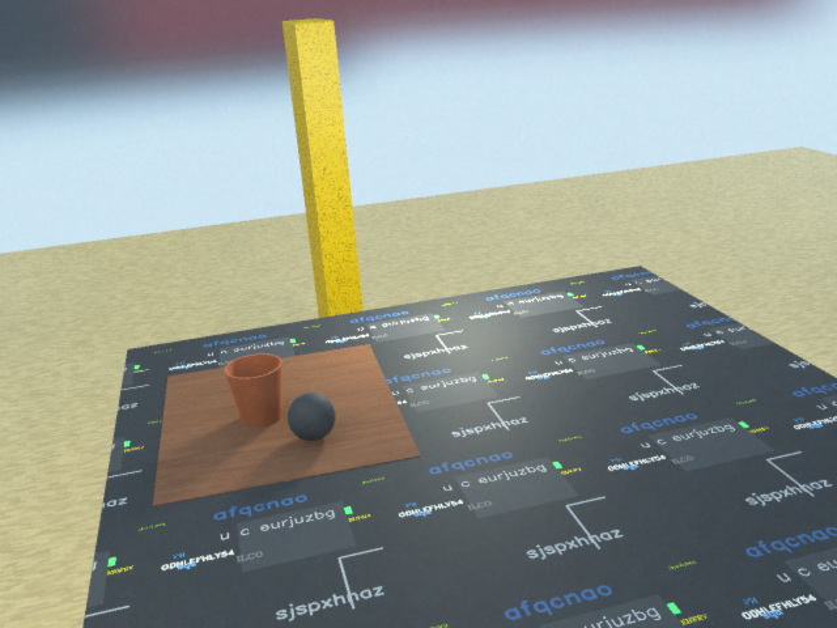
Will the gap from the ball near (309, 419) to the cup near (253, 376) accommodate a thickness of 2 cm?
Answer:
yes
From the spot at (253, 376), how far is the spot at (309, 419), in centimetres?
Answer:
16
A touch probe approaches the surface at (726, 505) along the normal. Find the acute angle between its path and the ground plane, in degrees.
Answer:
90
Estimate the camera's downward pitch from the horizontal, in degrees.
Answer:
22
